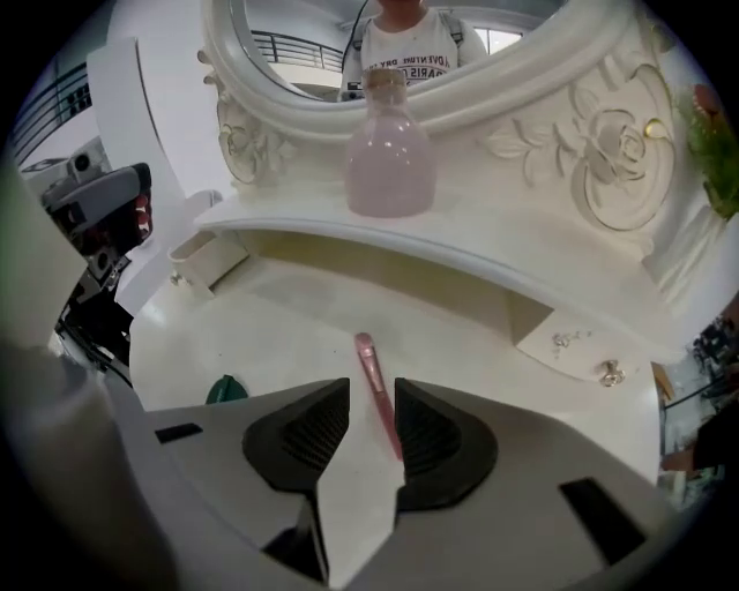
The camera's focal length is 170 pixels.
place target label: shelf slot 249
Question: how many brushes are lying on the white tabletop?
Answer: There is one brush on the tabletop.

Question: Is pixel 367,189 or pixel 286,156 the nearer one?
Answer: pixel 367,189

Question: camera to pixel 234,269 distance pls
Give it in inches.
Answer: 10.5

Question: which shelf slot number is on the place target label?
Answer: Slot 249

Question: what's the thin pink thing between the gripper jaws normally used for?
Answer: It looks like a makeup brush, normally used for applying cosmetics.

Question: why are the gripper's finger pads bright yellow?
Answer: They're not yellow, they're black.

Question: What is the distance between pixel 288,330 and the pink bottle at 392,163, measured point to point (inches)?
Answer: 7.2

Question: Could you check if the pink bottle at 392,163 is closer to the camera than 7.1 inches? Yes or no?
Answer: yes

